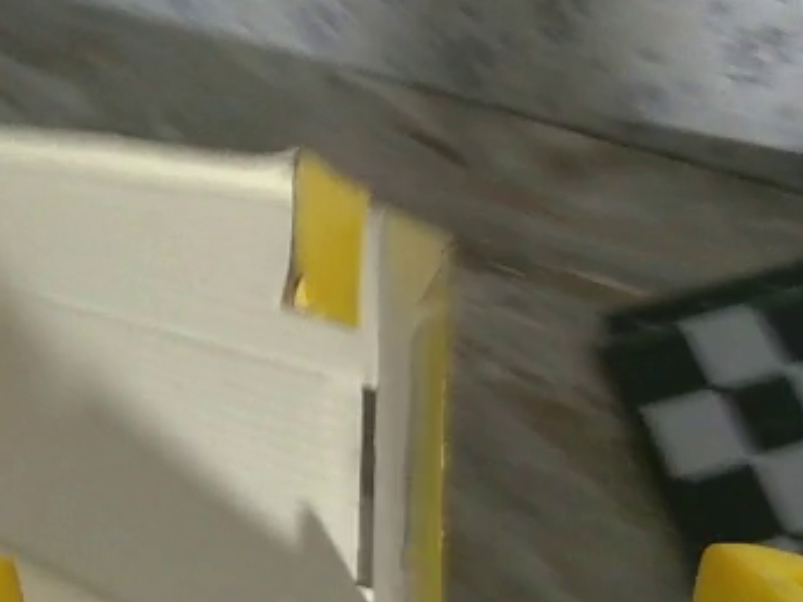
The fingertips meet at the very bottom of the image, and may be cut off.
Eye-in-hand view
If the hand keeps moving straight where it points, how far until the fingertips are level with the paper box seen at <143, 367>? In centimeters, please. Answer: The approach-axis offset between the TCP and the paper box seen at <143, 367> is 13.3cm.
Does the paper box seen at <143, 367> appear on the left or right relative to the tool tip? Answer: The side of the gripper that the paper box seen at <143, 367> is on is the left.
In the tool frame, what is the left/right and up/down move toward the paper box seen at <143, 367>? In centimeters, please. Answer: To line the gripper up with the paper box seen at <143, 367> in its own frame, it should move 5.5cm to the left and 5.7cm down.
